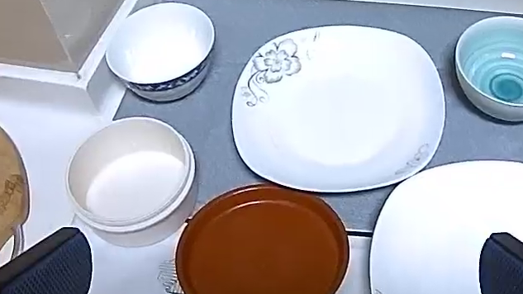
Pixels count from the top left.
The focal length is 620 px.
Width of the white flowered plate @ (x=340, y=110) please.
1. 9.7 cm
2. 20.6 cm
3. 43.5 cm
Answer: 2
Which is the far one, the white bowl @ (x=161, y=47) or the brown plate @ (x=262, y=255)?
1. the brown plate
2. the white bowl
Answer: 2
